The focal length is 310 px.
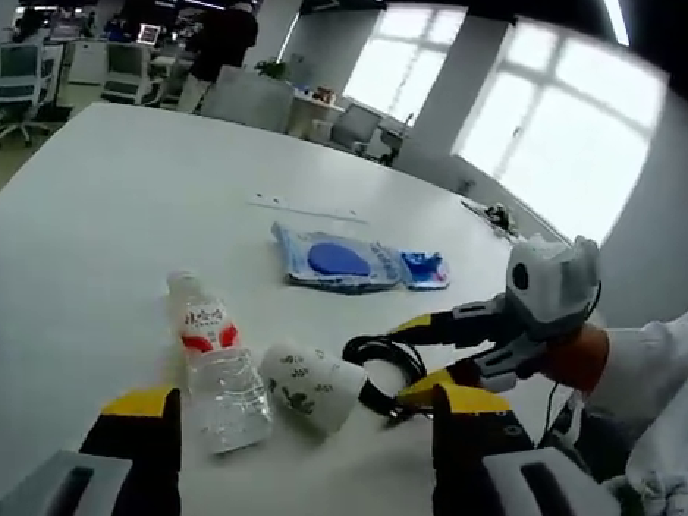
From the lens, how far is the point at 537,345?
0.208 m

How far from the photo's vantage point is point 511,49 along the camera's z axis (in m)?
2.240

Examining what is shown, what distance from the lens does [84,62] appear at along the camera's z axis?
2.698m

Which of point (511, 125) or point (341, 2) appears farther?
point (341, 2)

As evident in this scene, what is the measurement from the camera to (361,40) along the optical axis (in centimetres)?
408.0

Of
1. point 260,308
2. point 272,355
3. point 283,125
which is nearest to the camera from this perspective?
point 272,355

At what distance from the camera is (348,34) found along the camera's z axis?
4.333 m

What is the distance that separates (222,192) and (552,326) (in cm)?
52.7

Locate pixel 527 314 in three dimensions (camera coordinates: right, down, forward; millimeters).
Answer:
(152, 46, 219)

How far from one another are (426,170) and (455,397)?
10.734 ft

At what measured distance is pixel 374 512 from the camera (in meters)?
0.196

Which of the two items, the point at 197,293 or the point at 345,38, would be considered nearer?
the point at 197,293

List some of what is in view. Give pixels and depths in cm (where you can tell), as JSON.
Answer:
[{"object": "white table", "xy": [78, 244], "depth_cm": 26.6}, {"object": "coiled black cable", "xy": [374, 354]}, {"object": "crushed clear bottle", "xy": [210, 368]}, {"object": "blue mouse-pad packet", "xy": [335, 261], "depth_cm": 47.4}, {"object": "tipped paper cup", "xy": [313, 387], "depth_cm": 22.3}, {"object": "small blue packet", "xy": [423, 268], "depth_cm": 59.2}]

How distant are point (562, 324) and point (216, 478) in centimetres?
28.8

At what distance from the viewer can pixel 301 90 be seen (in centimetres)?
347.5

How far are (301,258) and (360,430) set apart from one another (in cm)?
25.6

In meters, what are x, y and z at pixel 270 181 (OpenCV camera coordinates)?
(-0.161, -0.172, 0.660)

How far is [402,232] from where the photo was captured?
0.755m
